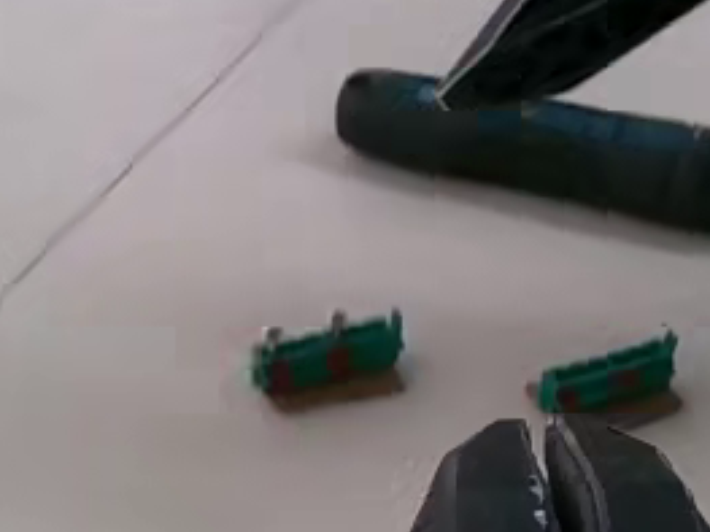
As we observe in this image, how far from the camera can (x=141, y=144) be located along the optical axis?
468 mm

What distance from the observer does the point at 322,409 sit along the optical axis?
328mm

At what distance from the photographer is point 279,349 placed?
1.043ft

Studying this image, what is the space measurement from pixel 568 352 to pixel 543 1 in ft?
0.440

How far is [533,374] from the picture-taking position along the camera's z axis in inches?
13.41

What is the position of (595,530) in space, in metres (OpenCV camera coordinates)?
(0.016, 0.018, 0.070)

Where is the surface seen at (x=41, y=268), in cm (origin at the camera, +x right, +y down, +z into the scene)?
(-11.1, 0.2, 39.2)

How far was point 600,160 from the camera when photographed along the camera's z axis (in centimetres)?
39.8

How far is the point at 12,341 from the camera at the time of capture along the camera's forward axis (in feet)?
1.170

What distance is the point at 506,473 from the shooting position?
3.06 inches

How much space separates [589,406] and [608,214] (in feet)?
0.413

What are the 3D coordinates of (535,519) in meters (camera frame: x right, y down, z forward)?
(0.013, 0.018, 0.072)

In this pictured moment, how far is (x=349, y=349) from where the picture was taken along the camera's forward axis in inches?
12.61

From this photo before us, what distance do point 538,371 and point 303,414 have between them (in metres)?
0.078

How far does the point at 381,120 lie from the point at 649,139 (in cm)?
10.3

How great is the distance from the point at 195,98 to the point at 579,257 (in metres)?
0.202

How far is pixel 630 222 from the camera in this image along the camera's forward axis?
0.418 metres
